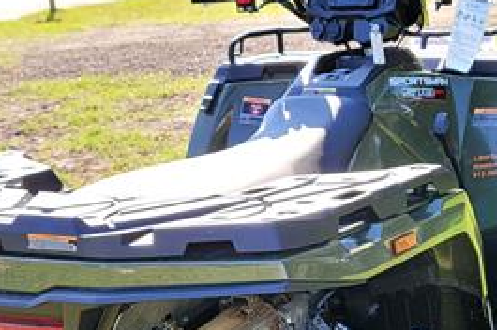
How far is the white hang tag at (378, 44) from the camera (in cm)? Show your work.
Opposite edges: (375, 23), (379, 65)
Physical size ≈ 12.6 cm
Size in the image = √((379 − 375)² + (65 − 23)²) = 42 px
Focal length ≈ 1100 px
Depth = focal length × physical size ÷ size in the image = 1100 × 12.6 ÷ 42 = 330.0 cm
